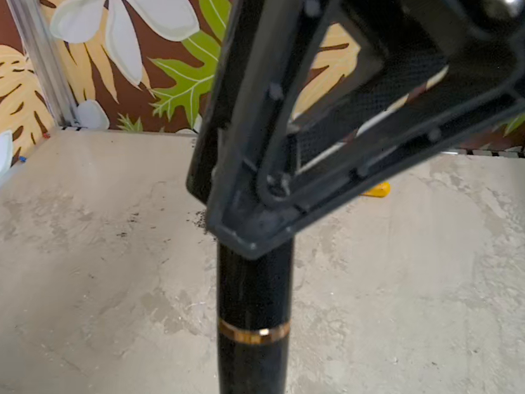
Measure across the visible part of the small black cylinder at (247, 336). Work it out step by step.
True size ≈ 1.8 cm
Edge pixels: (218, 336), (288, 336)
Size in the image = 288 - 218 = 70 px
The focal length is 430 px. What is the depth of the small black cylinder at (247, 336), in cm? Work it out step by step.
Distance = focal length × true size / size in the image = 430 × 1.8 / 70 = 11.1 cm
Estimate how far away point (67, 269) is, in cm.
47.6
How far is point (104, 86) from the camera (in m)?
0.743
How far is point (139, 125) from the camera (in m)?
0.774
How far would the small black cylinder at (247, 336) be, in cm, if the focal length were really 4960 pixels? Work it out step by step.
Distance = focal length × true size / size in the image = 4960 × 1.8 / 70 = 127.5 cm
